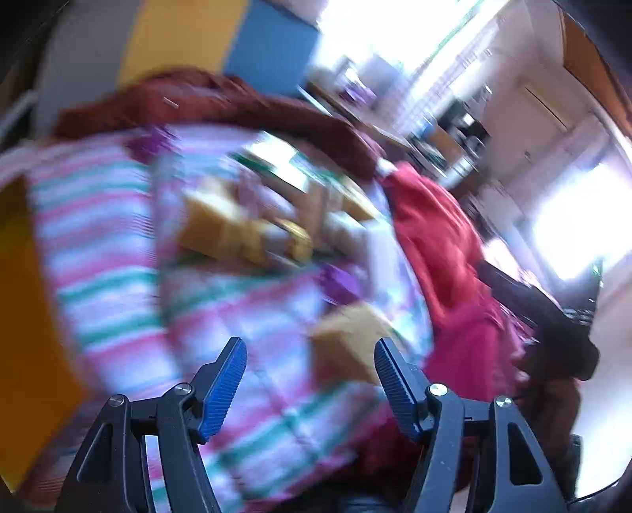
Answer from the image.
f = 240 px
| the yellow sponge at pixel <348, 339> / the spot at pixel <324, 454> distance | 11 centimeters |
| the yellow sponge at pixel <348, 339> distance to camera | 21 centimeters |
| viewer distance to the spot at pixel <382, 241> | 30 centimeters |
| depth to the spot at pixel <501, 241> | 196 centimeters |
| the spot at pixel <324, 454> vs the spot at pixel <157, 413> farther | The spot at pixel <324, 454> |
